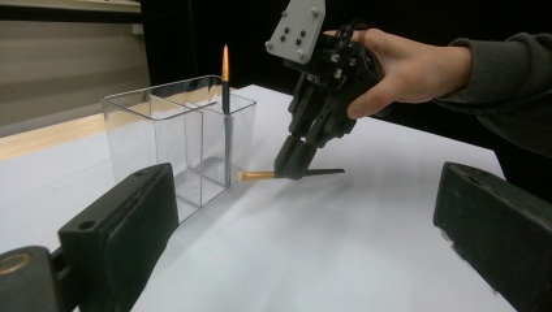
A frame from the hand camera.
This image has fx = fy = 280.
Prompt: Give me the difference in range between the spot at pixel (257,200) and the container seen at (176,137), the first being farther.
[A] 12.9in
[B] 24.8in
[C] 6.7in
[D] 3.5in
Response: [D] 3.5in

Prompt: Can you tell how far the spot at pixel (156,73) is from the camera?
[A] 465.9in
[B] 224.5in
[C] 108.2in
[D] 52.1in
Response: [D] 52.1in

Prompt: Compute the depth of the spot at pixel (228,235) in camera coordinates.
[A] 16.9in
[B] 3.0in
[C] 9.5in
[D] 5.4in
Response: [C] 9.5in

